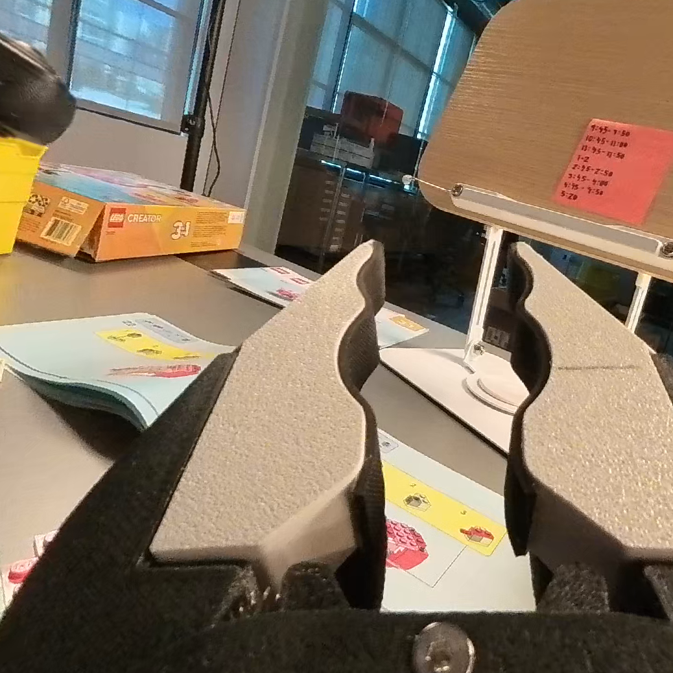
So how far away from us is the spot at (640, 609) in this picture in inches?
Around 2.3 inches.

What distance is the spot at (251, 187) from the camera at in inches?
It's roughly 145.1 inches from the lens.

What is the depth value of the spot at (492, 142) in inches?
I'd estimate 17.5 inches.

